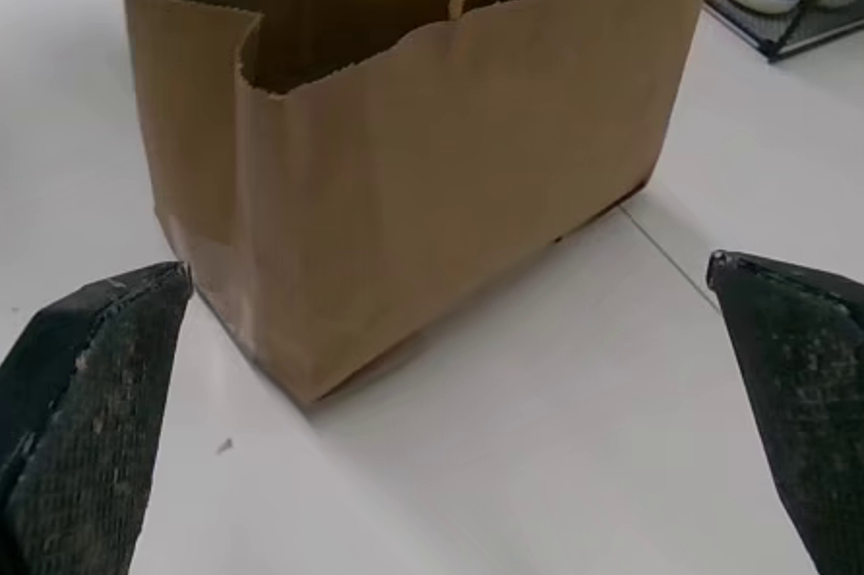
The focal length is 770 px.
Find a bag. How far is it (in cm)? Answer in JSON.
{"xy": [365, 155], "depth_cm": 22.8}
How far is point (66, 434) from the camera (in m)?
0.07
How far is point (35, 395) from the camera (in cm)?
6.5
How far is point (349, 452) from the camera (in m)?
0.27
